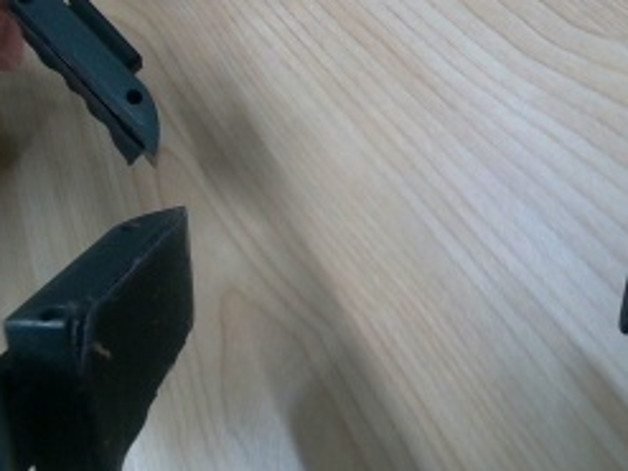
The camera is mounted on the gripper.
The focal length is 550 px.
What's the camera's distance to point <425, 154>?
1: 325 mm 2: 31 mm 3: 68 mm 4: 148 mm
Answer: 4
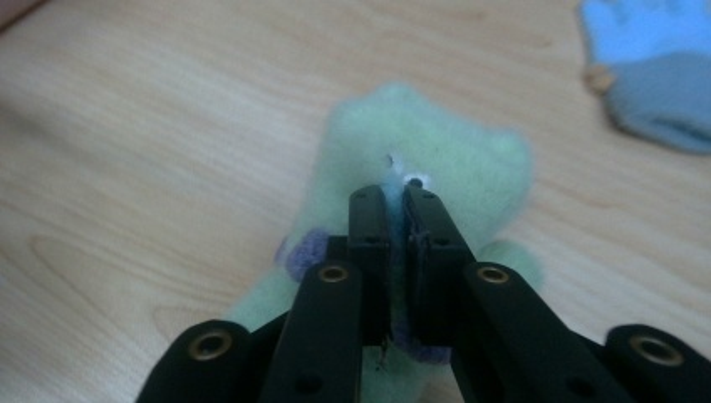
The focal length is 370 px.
What's the camera's distance to point <648, 247>?
1: 158 mm 2: 90 mm
Answer: 1
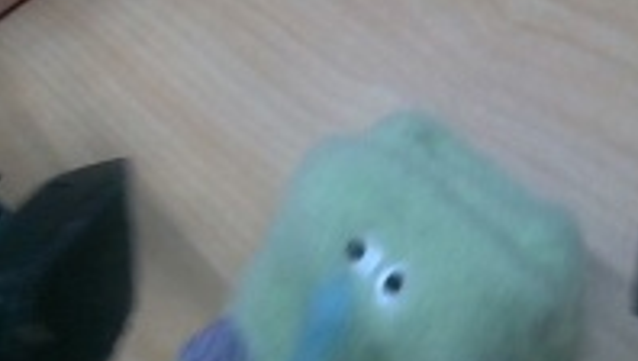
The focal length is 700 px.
What's the camera's distance to point <114, 149>?
1: 239 mm 2: 370 mm
Answer: 1
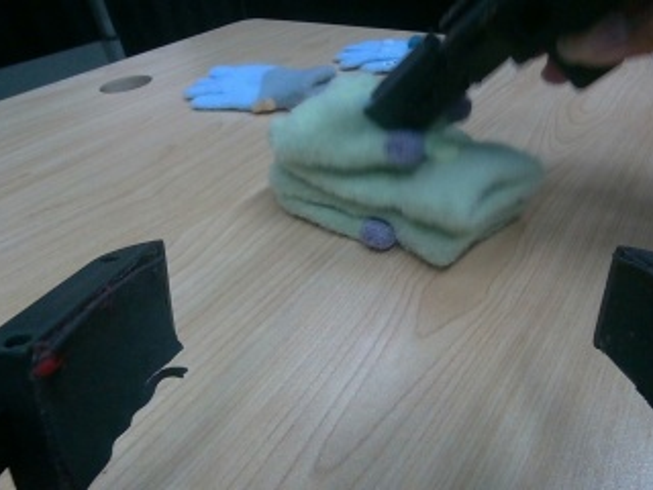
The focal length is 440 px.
What's the camera's distance to point <449, 248>?
1: 645 mm 2: 1212 mm 3: 182 mm 4: 343 mm
Answer: 3
